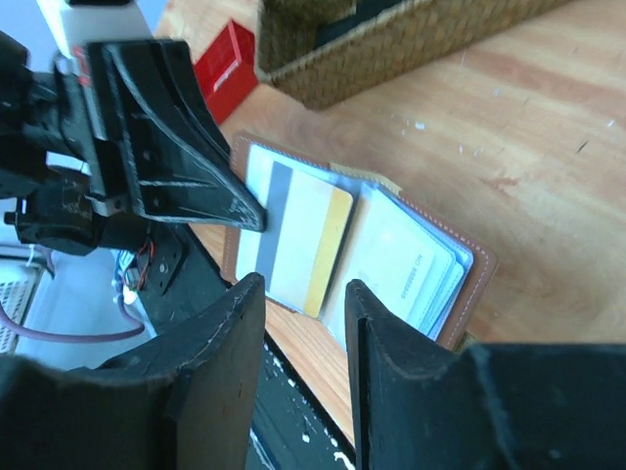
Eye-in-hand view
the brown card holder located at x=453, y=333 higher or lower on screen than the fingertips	lower
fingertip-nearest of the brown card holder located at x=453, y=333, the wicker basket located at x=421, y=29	brown card holder
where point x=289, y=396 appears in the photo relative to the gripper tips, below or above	below
